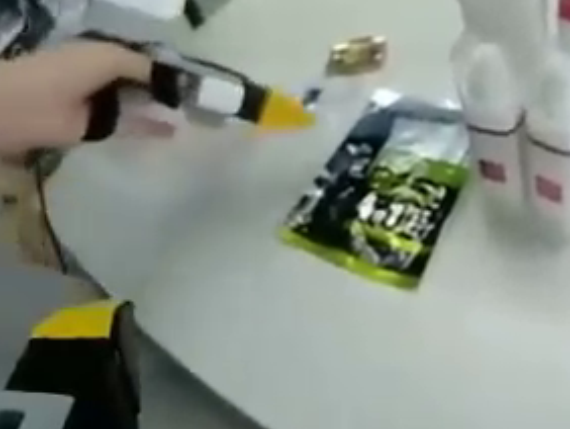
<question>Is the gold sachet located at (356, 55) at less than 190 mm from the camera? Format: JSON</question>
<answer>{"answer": false}</answer>
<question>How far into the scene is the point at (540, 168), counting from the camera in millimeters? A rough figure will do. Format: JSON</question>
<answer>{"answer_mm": 173}</answer>
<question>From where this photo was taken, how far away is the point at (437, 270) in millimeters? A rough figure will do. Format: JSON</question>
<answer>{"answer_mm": 243}</answer>
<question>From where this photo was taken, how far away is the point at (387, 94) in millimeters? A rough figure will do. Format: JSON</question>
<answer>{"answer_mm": 361}</answer>
